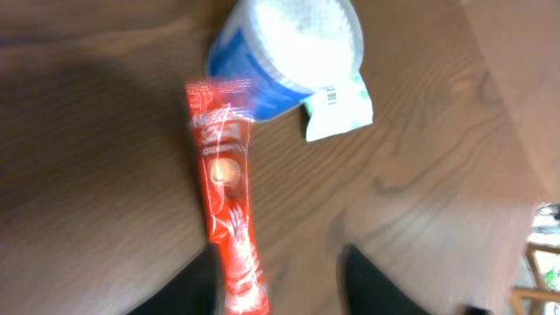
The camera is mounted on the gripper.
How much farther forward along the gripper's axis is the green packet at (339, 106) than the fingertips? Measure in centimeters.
About 17 centimeters
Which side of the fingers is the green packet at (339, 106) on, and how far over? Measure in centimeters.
Right 5 centimeters
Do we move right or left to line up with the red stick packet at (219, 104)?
Left
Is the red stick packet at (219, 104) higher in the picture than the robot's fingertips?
Yes
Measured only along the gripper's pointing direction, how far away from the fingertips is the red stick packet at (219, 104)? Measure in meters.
About 0.08 meters
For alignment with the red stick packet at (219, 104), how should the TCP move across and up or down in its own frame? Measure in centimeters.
Left 3 centimeters / up 3 centimeters
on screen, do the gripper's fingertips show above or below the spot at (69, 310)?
Above
